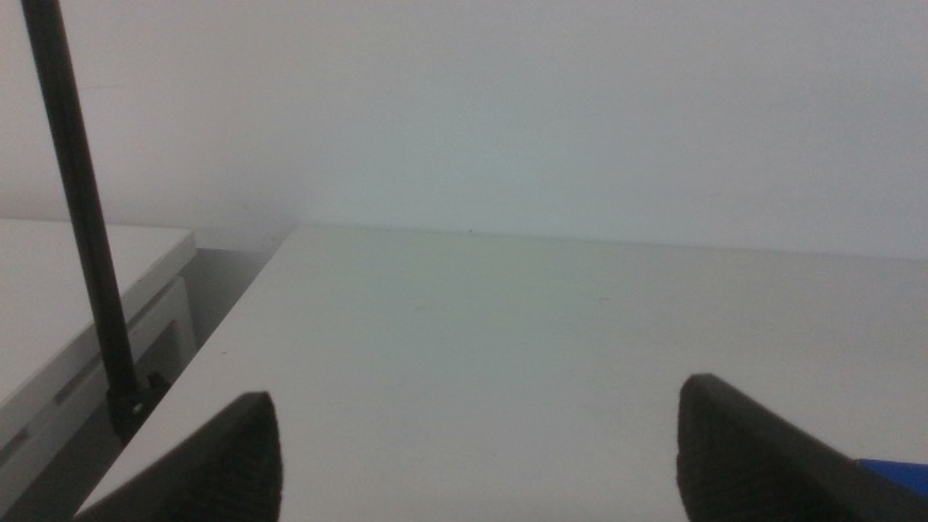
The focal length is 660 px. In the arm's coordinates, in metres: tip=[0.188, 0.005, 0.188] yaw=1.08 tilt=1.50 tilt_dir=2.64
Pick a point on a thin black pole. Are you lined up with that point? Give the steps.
Thin black pole: at (80, 218)
Going straight down, the gripper lands: below the picture
Gap right in the picture ≈ -0.245 m
Gap up in the picture ≈ 0.307 m
Picture right, in the arm's axes = (cos(yaw), sin(yaw)) = (cos(1.08), sin(1.08)) = (0.471, 0.882)
Picture up, in the arm's axes = (-sin(yaw), cos(yaw)) = (-0.882, 0.471)
Move = gap right × picture right + gap up × picture up = -0.245 × (0.471, 0.882) + 0.307 × (-0.882, 0.471) = (-0.386, -0.071) m
Target = tip + move = (0.188, 0.005) + (-0.386, -0.071) = (-0.198, -0.066) m
Length of the move = √((-0.386)² + (-0.071)²) = 0.392 m
Lined up (within 0.02 m)? 0.392 ≥ 0.02, so no
